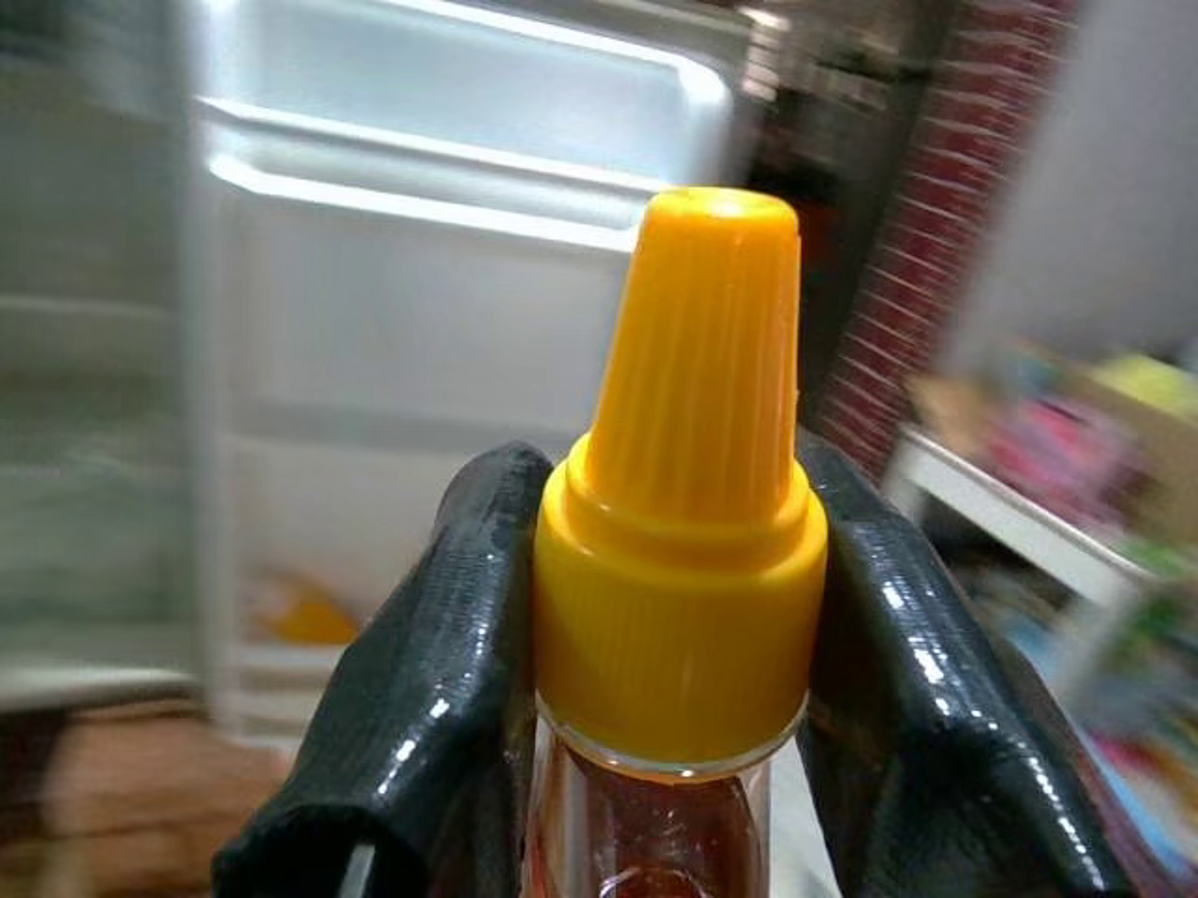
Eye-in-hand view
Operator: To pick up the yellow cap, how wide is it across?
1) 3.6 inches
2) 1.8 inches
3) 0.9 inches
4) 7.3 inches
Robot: 3
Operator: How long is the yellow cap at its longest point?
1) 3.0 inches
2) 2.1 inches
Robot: 2
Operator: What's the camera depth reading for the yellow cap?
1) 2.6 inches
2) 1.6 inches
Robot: 1
